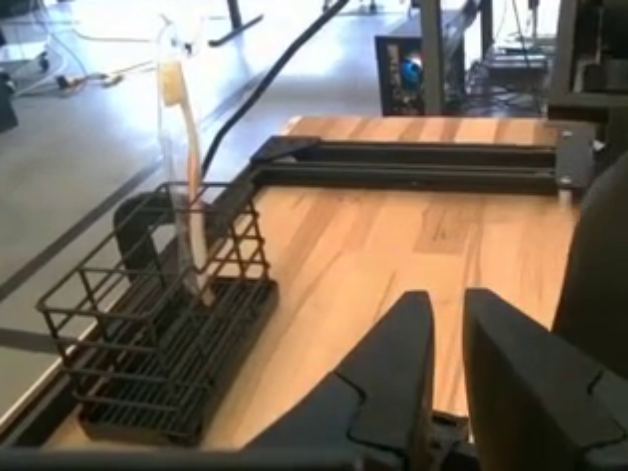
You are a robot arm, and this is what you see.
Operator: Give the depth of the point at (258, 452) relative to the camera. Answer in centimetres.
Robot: 3.7 cm
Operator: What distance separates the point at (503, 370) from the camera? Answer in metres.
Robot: 0.079 m
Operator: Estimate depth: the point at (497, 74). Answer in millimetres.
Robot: 2790 mm
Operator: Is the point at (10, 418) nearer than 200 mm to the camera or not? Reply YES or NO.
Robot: NO
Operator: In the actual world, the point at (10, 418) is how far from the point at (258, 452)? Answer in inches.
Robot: 17.1 in
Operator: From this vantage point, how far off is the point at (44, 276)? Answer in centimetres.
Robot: 227.6 cm
